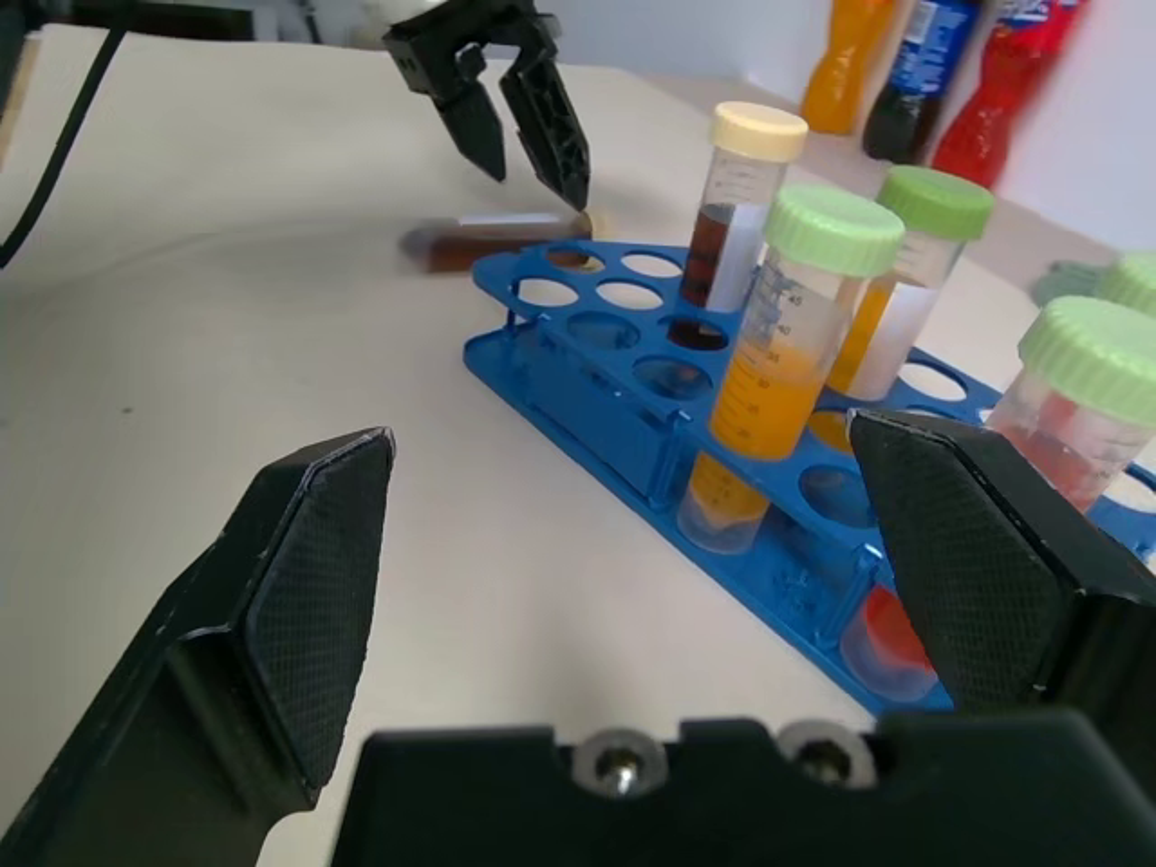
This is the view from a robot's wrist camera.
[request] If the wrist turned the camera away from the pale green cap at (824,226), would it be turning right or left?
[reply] Left
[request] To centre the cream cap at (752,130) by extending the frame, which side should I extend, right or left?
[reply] Right
